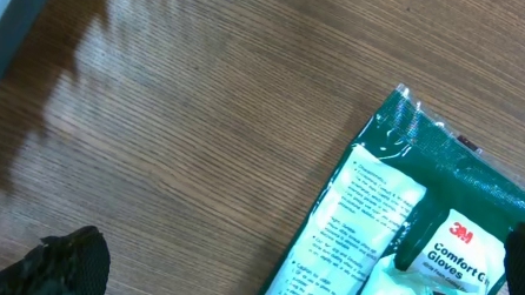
How far are the pincers' tips from the green pack, in centimeters? Digits only.
15.7
